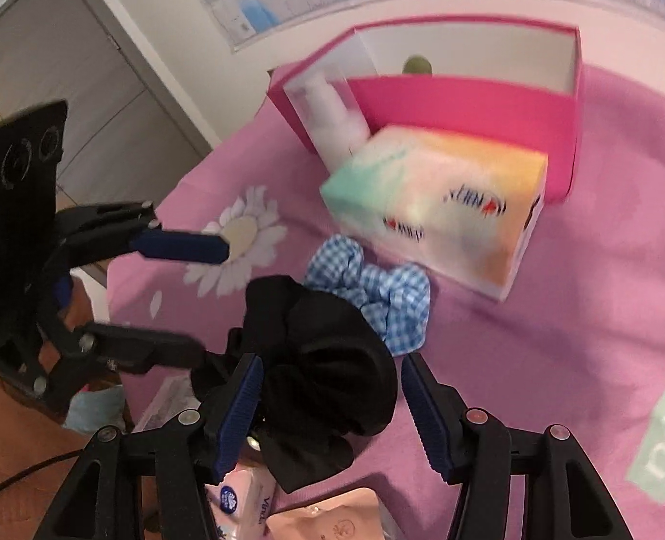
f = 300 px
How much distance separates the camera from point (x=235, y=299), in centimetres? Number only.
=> 24.4
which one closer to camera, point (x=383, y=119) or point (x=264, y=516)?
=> point (x=264, y=516)
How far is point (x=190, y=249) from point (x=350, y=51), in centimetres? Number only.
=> 33.1
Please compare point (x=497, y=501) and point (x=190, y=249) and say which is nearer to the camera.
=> point (x=497, y=501)
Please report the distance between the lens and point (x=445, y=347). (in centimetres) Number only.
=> 15.3
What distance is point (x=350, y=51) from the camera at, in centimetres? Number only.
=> 31.1
